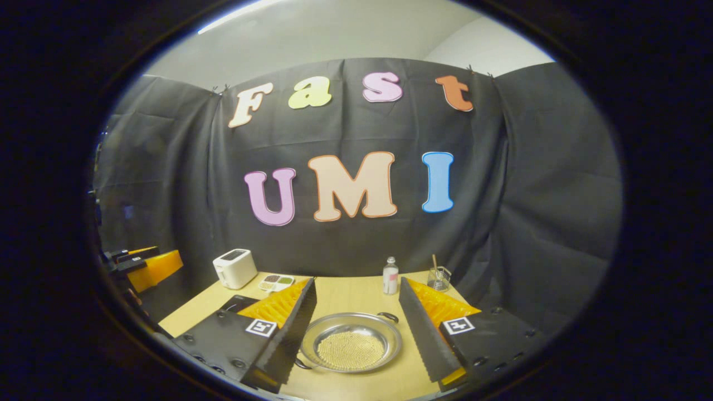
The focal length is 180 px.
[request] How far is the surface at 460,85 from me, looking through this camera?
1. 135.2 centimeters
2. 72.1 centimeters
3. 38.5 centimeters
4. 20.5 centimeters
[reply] 2. 72.1 centimeters
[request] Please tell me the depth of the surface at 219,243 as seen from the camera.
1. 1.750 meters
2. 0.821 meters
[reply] 2. 0.821 meters
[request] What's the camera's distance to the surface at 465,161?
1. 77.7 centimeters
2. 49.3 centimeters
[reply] 1. 77.7 centimeters
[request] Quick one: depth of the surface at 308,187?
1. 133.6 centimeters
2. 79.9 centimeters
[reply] 2. 79.9 centimeters
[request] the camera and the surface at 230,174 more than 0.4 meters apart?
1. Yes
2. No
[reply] 1. Yes
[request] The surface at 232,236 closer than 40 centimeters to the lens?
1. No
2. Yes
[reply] 1. No
